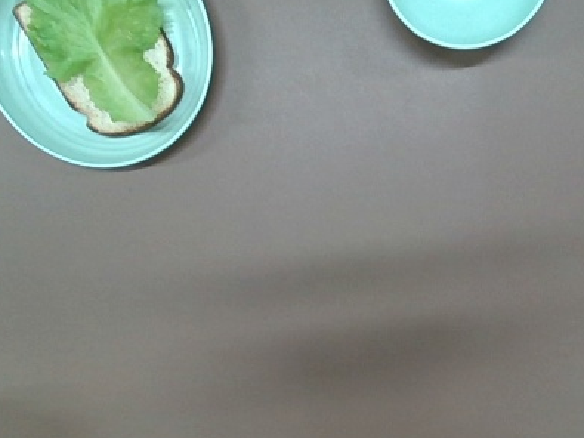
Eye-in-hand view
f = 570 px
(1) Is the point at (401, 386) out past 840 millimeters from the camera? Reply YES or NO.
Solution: NO
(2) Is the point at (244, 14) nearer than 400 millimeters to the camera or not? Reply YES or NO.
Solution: NO
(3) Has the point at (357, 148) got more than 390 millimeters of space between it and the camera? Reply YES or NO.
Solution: YES
